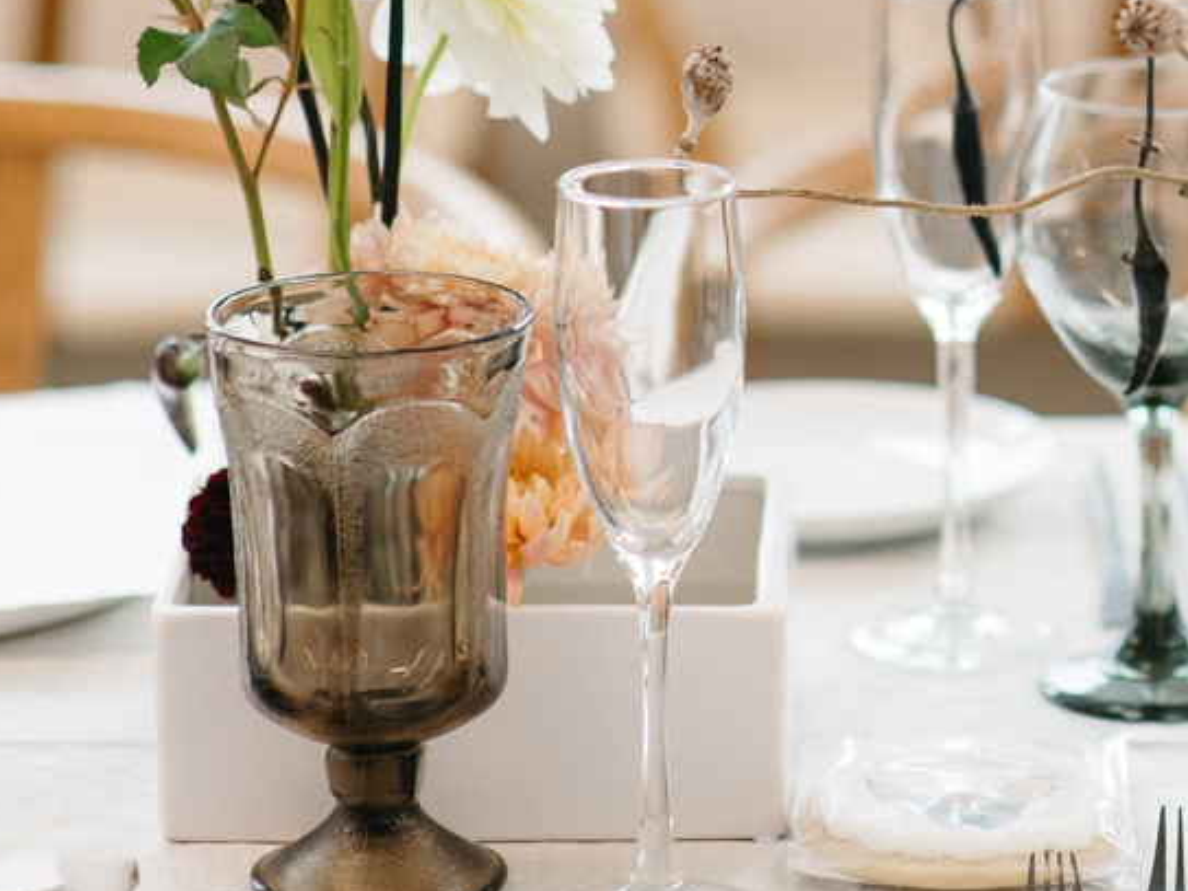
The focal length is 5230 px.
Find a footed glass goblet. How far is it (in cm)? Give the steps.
Pixel: (1156, 316)
Endpoints: (1149, 60), (1156, 716)
Size in pixels = √((1156 − 1149)² + (716 − 60)²) = 656 px
Actual size ≈ 19.8 cm
Depth = focal length × actual size ÷ size in pixels = 5230 × 19.8 ÷ 656 = 157.9 cm
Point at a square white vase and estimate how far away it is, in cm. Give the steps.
Pixel: (532, 716)
Endpoints: (158, 749), (782, 670)
Size in pixels = √((782 − 158)² + (749 − 670)²) = 629 px
Actual size ≈ 17.9 cm
Depth = focal length × actual size ÷ size in pixels = 5230 × 17.9 ÷ 629 = 148.8 cm
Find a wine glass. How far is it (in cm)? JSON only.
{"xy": [655, 467], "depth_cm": 139.4}
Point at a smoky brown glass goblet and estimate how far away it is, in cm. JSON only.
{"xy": [373, 557], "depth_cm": 140.1}
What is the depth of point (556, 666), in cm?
148.8
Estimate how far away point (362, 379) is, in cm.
138.7
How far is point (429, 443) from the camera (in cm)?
139.7
